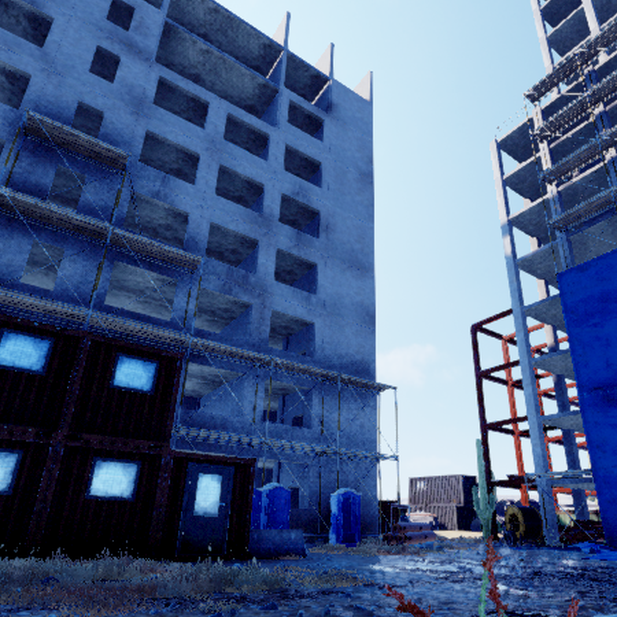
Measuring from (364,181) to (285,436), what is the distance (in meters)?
19.8

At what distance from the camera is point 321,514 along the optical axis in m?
21.3

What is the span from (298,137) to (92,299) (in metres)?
18.6

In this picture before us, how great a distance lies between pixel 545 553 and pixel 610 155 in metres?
24.9

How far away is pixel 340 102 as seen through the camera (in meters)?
34.7

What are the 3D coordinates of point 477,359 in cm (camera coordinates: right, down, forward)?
(1320, 410, 3337)

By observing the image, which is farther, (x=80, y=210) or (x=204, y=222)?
(x=204, y=222)

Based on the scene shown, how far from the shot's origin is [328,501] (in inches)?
858

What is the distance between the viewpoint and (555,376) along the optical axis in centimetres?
3127

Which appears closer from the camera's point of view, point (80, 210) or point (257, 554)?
point (257, 554)

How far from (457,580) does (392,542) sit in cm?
1074

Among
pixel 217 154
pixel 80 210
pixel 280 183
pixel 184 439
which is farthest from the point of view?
pixel 280 183

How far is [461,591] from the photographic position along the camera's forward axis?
6.84 m

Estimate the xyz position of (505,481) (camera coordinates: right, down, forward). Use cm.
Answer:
(1324, 1172, 2803)

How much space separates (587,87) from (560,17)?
61.3 feet

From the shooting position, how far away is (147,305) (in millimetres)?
25693

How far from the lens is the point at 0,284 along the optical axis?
17630mm

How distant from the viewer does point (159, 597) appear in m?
5.59

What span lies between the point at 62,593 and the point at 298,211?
26731 millimetres

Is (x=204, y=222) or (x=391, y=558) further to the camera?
(x=204, y=222)

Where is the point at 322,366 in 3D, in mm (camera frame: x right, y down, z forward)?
(848, 3405, 24748)

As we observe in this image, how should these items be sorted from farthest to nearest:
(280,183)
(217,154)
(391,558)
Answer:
(280,183) > (217,154) > (391,558)

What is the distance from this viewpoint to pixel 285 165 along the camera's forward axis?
32069 millimetres
